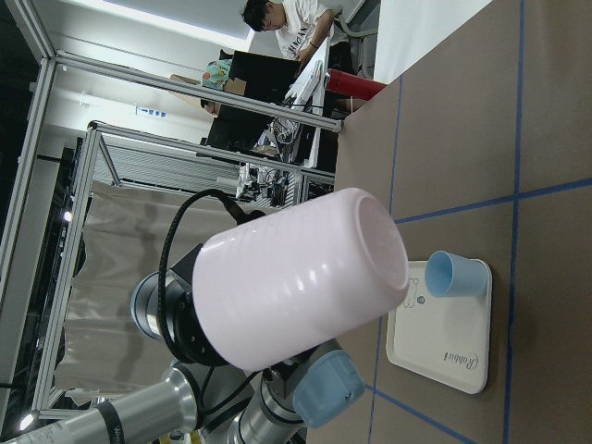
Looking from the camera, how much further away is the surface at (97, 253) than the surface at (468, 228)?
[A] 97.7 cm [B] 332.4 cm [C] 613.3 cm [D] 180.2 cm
[A]

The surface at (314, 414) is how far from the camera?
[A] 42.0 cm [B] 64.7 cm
[A]

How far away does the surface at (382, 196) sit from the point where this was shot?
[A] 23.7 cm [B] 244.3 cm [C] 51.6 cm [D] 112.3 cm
[D]

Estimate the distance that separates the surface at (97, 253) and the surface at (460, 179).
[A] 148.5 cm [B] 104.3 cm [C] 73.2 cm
[A]

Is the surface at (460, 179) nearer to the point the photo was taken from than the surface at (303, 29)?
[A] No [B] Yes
[B]

